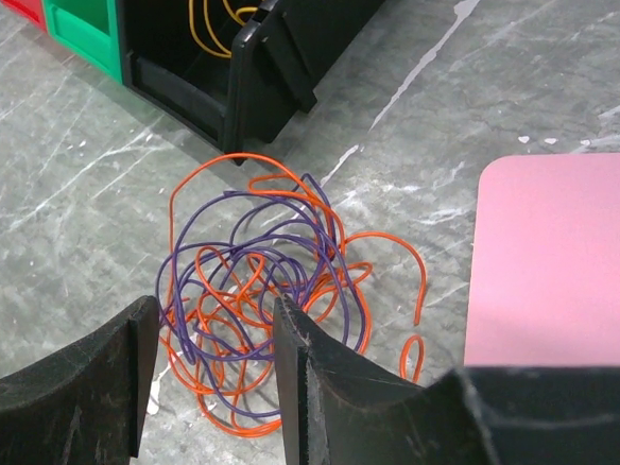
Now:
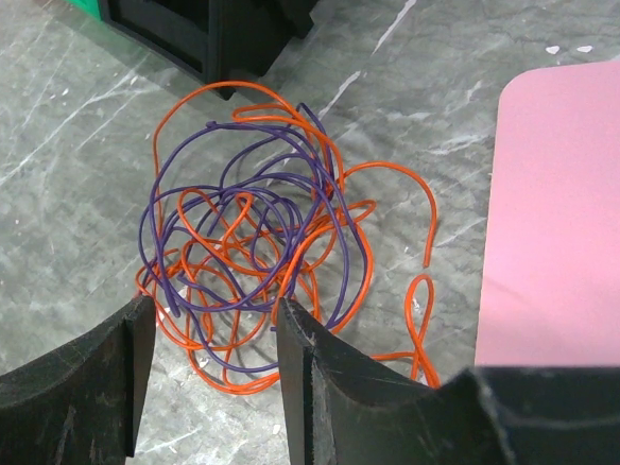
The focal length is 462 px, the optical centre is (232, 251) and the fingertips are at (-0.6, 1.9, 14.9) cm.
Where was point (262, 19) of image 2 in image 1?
[272, 96]
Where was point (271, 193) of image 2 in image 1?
[278, 253]
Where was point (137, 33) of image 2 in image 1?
[156, 99]
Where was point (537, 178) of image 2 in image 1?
[512, 250]
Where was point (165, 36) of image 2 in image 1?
[183, 104]
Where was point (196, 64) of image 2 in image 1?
[212, 132]
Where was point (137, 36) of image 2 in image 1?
[155, 101]
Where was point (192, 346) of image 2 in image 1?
[201, 390]
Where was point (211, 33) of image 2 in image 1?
[228, 108]
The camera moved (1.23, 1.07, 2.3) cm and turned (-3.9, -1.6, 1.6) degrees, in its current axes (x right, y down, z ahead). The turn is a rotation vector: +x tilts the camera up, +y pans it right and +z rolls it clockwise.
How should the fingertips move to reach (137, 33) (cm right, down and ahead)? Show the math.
In image 1: (156, 99)
Lens distortion: small
With the camera's turn undone = (156, 99) rotated by (3.9, 1.6, -1.6) degrees = (163, 66)
Parallax in y = 66 − 33 = 33 px
Pixels from centre = 66 − 251 = -185 px
Depth = (focal length × move down − pixels from centre × move ahead) ÷ parallax = (462 × 1.07 − (-185) × 2.3) ÷ 33 = (494.34 − (-425.5)) ÷ 33 = 919.84 ÷ 33 = 27.9 cm
Right of the camera = (x − centre x) × depth ÷ focal length = (137 − 232) × 27.9 ÷ 462 = -5.7 cm
Down from the camera = (y − centre y) × depth ÷ focal length = (33 − 251) × 27.9 ÷ 462 = -13.2 cm
Offset = (right, down, depth) − fingertips = (-5.7, -13.2, 27.9) − (-0.6, 1.9, 14.9) = (-5.1, -15.1, 13.0) cm
Between the fingers? no
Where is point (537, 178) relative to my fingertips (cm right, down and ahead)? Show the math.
In image 1: (512, 250)
Lens distortion: small
With the camera's turn undone = (512, 250) rotated by (3.9, 1.6, -1.6) degrees = (530, 210)
Parallax in y = 210 − 178 = 32 px
Pixels from centre = 210 − 251 = -41 px
Depth = (focal length × move down − pixels from centre × move ahead) ÷ parallax = (462 × 1.07 − (-41) × 2.3) ÷ 32 = (494.34 − (-94.3)) ÷ 32 = 588.64 ÷ 32 = 18.4 cm
Right of the camera ≈ 12.3 cm
Down from the camera ≈ -2.9 cm
Offset = (right, down, depth) − fingertips = (12.3, -2.9, 18.4) − (-0.6, 1.9, 14.9) = (12.9, -4.8, 3.5) cm
Between the fingers? no
